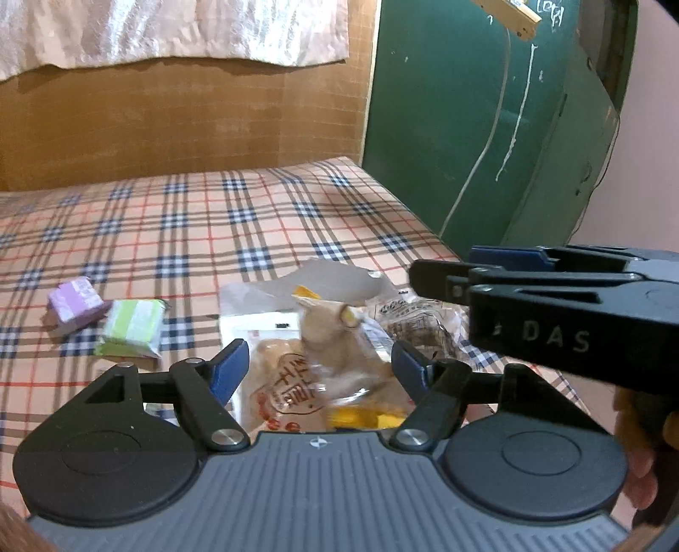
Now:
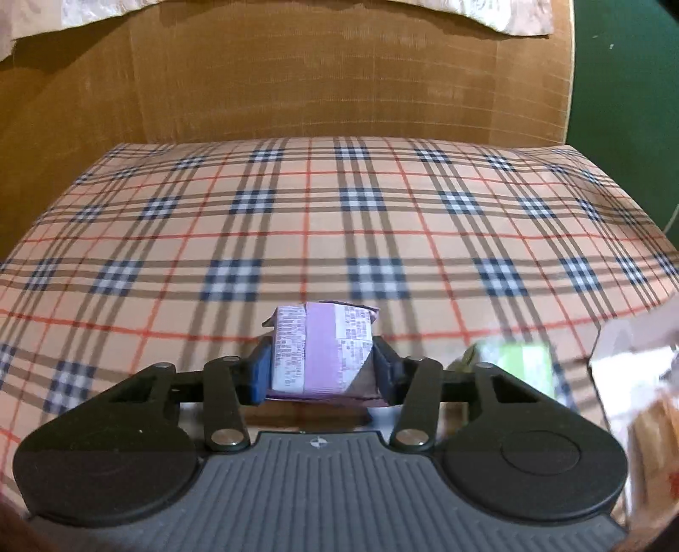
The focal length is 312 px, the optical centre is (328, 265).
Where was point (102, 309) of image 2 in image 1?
out of view
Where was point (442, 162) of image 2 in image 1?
[179, 195]
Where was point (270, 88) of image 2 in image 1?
[89, 142]
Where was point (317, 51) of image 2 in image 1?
[123, 107]
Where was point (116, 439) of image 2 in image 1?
on the gripper
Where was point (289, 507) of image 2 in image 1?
on the gripper
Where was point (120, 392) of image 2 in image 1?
on the gripper
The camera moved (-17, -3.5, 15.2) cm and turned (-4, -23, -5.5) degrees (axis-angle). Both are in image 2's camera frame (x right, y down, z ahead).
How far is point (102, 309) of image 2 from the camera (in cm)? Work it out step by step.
In image 1: out of view, so can't triangulate
Depth ≈ 16.6 cm
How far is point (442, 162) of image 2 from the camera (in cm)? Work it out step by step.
In image 1: (179, 195)
Lens distortion: too large to triangulate
Depth ≈ 34.0 cm
